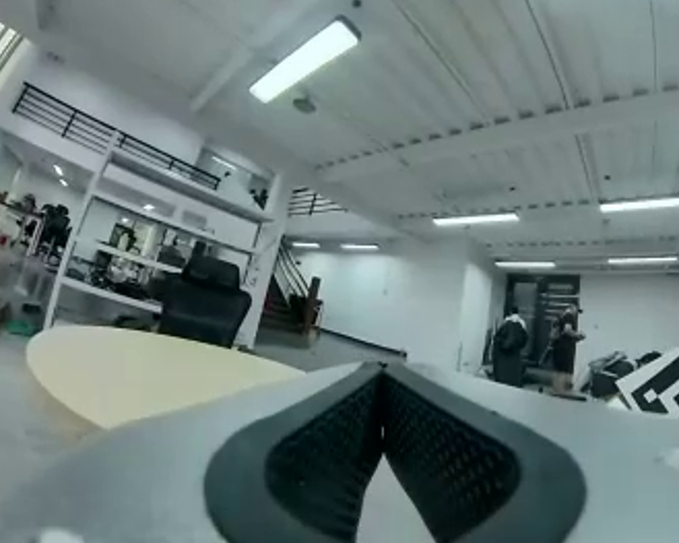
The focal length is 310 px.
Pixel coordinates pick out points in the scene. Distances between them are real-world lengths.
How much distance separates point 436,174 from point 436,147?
79.9cm

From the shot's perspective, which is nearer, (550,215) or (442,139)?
(442,139)

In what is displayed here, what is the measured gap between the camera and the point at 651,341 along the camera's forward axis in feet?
13.445

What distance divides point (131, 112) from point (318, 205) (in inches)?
216.71

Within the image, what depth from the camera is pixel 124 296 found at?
2.537 metres

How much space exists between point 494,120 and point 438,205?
89.48 inches

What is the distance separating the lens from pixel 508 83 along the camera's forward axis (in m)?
1.835

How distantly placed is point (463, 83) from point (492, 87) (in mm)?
236

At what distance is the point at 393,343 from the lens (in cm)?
562.2

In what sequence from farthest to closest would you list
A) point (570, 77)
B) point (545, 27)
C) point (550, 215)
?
1. point (550, 215)
2. point (570, 77)
3. point (545, 27)

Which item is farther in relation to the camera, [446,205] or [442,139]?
[446,205]

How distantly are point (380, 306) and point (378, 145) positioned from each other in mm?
3305

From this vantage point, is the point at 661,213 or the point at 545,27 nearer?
the point at 545,27

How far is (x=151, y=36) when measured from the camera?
2105 mm

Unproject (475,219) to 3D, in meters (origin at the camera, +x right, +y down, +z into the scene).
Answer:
(1.741, -0.627, 3.695)

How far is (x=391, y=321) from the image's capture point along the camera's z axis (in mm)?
5680

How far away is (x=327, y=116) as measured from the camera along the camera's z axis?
9.612 ft

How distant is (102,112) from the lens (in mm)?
5982

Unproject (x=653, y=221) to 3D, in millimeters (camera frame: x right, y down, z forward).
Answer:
(4447, -497, 3133)

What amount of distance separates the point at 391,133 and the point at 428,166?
72.3 centimetres

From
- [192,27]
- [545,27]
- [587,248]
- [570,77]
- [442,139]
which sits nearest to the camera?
[545,27]

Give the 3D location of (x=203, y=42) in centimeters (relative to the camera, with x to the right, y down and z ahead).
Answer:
(-123.5, -190.2, 212.7)

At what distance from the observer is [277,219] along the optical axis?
3.793m
